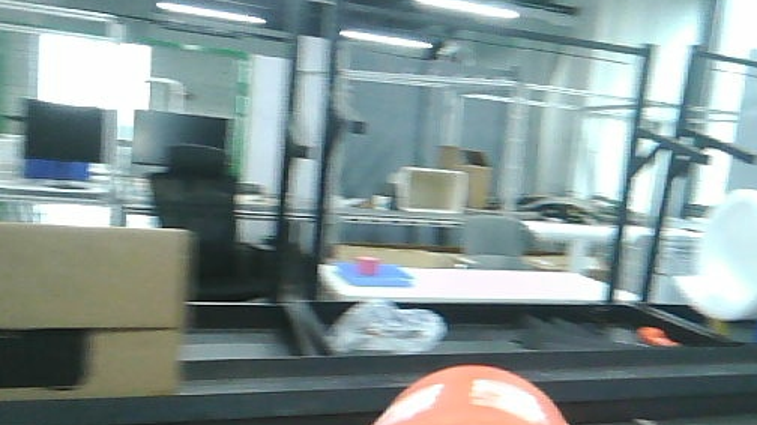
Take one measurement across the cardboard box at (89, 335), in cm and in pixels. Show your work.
Physical size ≈ 20.3 cm
Endpoints: (89, 229), (89, 397)
Size in the image = 397 - 229 = 168 px
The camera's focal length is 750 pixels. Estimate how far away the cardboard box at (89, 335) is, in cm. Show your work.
Depth = focal length · physical size / size in the image = 750 · 20.3 / 168 = 90.6 cm
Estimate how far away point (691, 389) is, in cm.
123.8
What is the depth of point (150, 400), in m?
0.913
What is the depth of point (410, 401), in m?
0.113
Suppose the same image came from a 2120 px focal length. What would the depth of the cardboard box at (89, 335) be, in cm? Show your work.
Depth = focal length · physical size / size in the image = 2120 · 20.3 / 168 = 256.2 cm
